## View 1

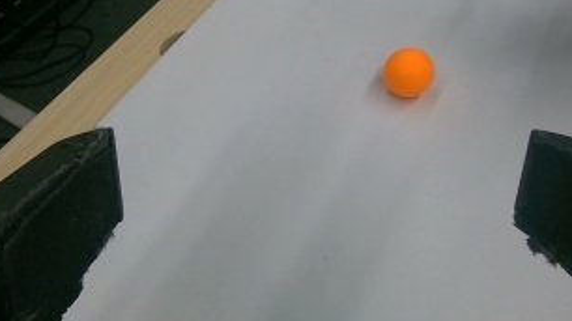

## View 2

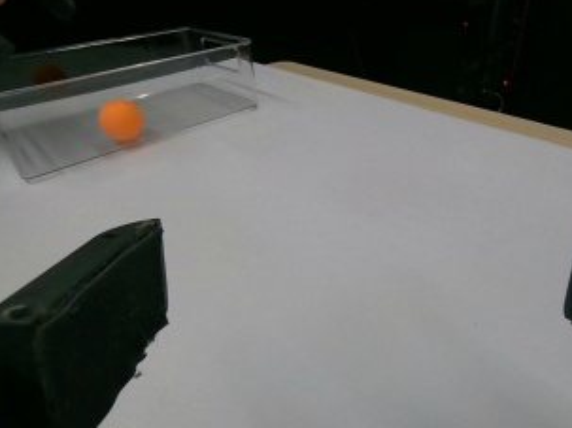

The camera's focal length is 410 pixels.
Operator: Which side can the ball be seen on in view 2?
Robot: left
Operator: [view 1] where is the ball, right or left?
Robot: right
